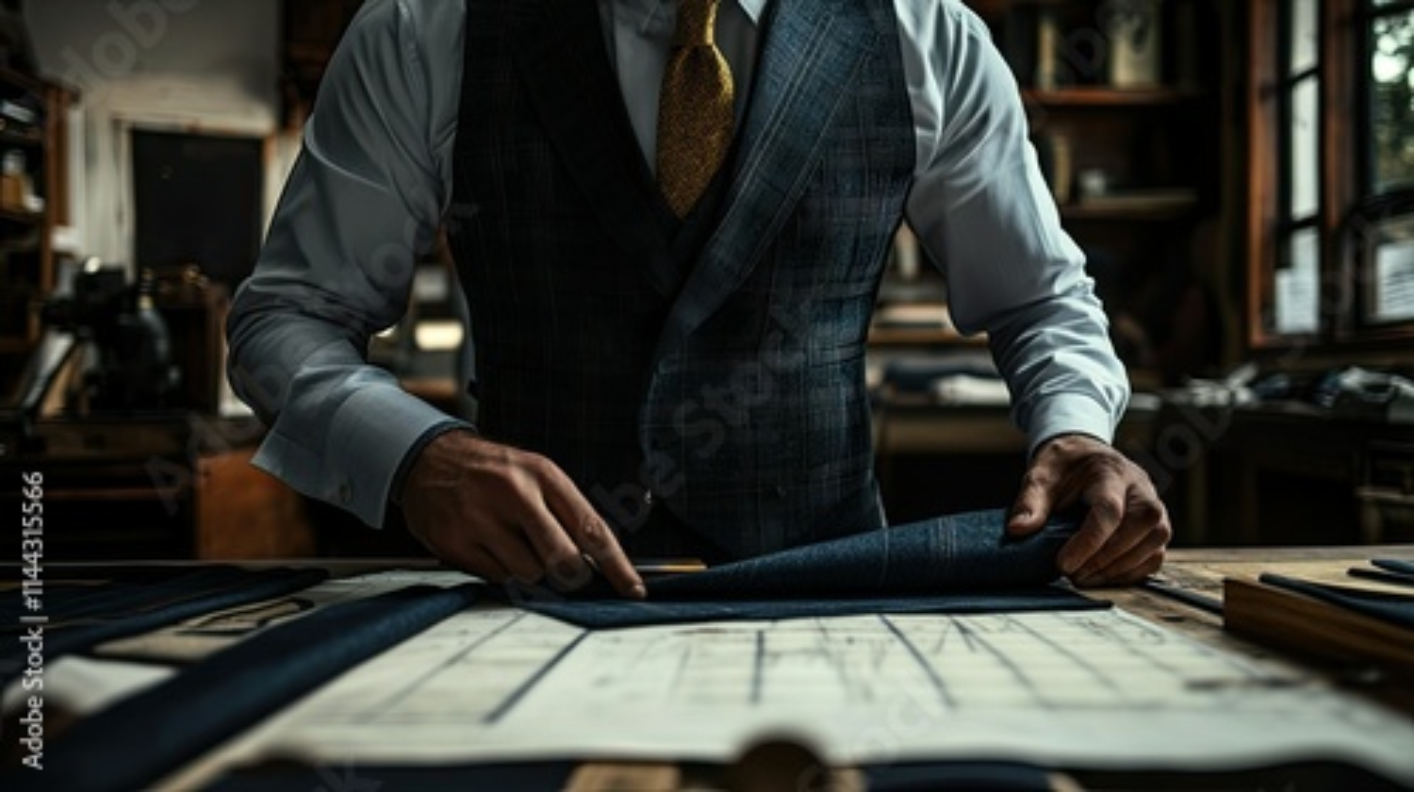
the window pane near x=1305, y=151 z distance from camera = 3.4m
